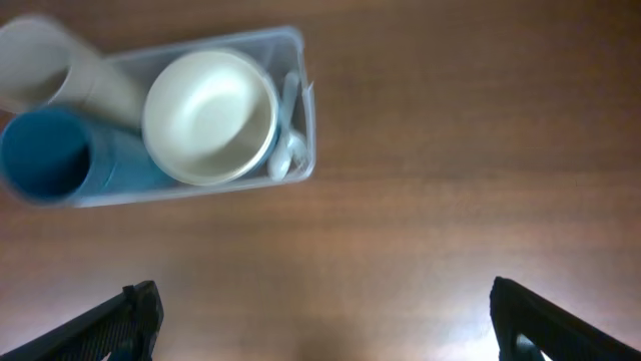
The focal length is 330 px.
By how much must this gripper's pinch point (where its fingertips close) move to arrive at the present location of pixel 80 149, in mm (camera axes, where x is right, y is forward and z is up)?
(-261, 260, 67)

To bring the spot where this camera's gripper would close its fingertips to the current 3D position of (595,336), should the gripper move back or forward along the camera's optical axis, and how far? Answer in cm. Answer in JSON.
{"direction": "back", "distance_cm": 3.2}

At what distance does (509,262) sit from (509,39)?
317 millimetres

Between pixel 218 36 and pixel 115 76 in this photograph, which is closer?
pixel 115 76

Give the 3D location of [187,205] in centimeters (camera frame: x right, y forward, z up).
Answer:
(-19.5, 48.7, -3.9)

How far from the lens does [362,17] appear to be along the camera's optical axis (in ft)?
1.611

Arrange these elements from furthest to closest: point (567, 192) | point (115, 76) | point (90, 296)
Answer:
point (90, 296) → point (567, 192) → point (115, 76)

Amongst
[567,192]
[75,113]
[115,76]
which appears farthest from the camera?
[567,192]

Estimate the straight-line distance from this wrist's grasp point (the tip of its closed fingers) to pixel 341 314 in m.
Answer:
0.391

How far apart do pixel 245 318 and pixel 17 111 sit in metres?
0.364

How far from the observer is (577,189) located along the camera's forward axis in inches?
17.30

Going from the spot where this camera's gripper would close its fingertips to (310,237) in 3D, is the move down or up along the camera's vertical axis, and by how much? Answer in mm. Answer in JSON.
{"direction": "down", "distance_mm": 48}

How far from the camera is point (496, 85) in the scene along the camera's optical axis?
0.462m

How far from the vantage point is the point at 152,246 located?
1.599 feet

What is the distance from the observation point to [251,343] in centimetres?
46.1

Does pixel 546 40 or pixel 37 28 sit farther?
pixel 546 40

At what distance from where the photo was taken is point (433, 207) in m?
0.455

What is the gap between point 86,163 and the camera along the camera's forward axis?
369 mm

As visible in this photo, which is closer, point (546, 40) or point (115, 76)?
point (115, 76)

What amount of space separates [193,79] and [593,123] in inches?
21.75

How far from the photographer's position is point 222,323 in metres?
0.467

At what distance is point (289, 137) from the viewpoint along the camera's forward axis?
470 millimetres

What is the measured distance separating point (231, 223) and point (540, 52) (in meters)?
0.509

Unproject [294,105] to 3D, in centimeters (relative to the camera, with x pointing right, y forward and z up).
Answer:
(-3.4, 48.7, 11.0)

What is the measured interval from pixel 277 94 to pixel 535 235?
1.355 feet

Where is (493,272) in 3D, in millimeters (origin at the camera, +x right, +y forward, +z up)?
(239, 439, -126)

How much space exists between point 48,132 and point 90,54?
3.65 inches
